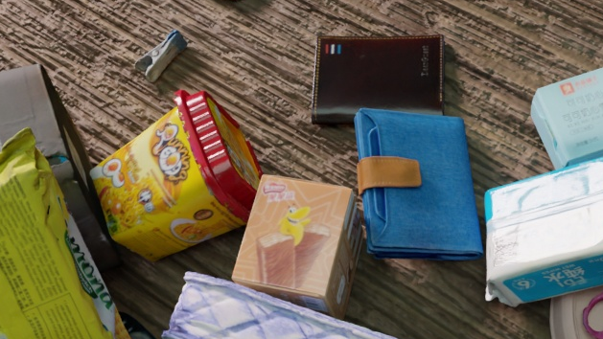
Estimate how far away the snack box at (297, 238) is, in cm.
72.3
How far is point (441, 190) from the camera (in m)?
0.73
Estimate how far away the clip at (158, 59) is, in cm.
86.5
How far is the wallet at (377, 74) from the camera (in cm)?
81.8
